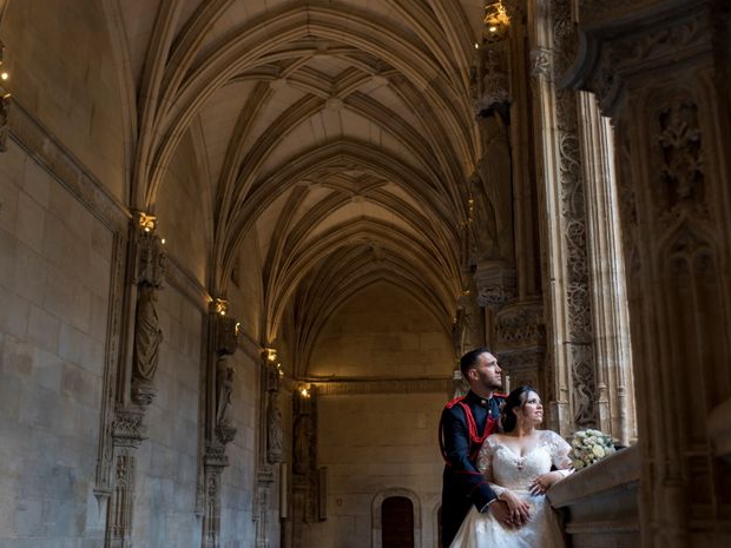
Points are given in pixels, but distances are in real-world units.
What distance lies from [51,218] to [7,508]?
3506mm

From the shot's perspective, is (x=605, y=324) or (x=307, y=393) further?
(x=307, y=393)

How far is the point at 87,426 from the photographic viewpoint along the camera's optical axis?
508 inches

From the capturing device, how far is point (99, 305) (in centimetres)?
1357

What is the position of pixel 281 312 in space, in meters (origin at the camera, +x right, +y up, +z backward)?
(-2.32, -1.07, -26.47)

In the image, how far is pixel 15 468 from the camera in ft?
34.9

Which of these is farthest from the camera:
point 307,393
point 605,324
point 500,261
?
point 307,393

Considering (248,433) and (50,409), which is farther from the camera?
(248,433)

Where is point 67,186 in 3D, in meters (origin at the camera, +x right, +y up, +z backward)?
(-3.80, 1.11, -12.30)

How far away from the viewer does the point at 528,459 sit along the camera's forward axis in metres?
4.76

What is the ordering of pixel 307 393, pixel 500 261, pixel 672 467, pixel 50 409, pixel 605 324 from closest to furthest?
1. pixel 672 467
2. pixel 605 324
3. pixel 500 261
4. pixel 50 409
5. pixel 307 393

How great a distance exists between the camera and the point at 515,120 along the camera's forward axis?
943 cm

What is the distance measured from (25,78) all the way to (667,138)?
9.76 meters

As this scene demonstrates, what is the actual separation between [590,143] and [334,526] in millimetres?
24432

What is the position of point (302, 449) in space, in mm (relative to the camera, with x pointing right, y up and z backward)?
(-1958, -5454, -29908)

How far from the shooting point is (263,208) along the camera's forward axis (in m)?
21.5

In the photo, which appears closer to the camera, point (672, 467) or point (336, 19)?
point (672, 467)

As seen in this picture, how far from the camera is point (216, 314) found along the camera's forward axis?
779 inches

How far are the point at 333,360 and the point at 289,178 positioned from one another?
11063mm

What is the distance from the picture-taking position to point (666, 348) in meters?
2.93

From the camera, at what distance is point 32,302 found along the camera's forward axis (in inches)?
440

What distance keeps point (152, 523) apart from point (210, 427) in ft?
12.0

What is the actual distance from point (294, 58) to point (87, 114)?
20.6 feet
